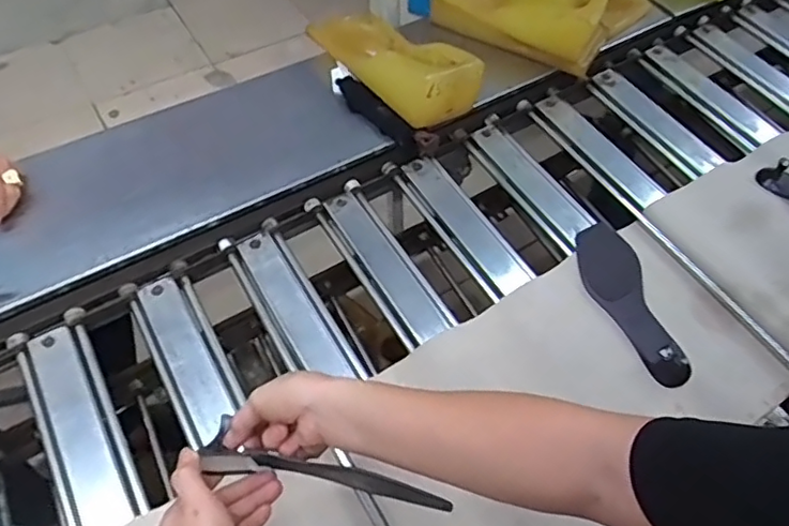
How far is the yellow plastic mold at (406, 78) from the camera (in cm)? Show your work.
Opposite edges: (306, 29), (479, 94)
Physical size ≈ 29.3 cm
Size in pixels = sqrt((479 - 306)^2 + (94 - 29)^2) = 185 px
Focal length ≈ 630 px
Depth = focal length * physical size / size in pixels = 630 * 29.3 / 185 = 99.8 cm
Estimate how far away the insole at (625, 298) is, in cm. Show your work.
Opposite edges: (589, 226), (667, 388)
Physical size ≈ 23.6 cm
Size in pixels = sqrt((667 - 589)^2 + (388 - 226)^2) = 180 px
Depth = focal length * physical size / size in pixels = 630 * 23.6 / 180 = 82.6 cm
